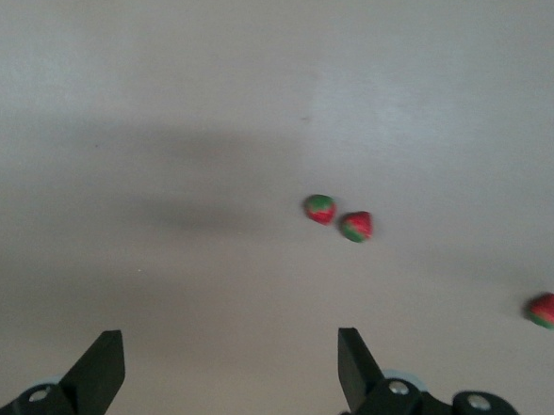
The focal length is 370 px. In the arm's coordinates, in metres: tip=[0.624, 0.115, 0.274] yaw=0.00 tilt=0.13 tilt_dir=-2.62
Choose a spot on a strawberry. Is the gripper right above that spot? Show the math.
Strawberry: at (356, 224)
Where the gripper would land: (270, 209)
Offset right in the picture ≈ 0.097 m
Offset up in the picture ≈ -0.011 m
Picture right, in the arm's axes = (cos(yaw), sin(yaw)) = (cos(0.00), sin(0.00)) = (1.000, 0.000)
Picture up, in the arm's axes = (-sin(yaw), cos(yaw)) = (0.000, 1.000)
Move = offset right × picture right + offset up × picture up = 0.097 × (1.000, 0.000) + (-0.011) × (0.000, 1.000) = (0.097, -0.011) m
New position = tip + move = (0.624, 0.115) + (0.097, -0.011) = (0.721, 0.104) m
Distance to move = √(0.097² + (-0.011)²) = 0.098 m
Lined up (within 0.02 m)? 0.098 ≥ 0.02, so no
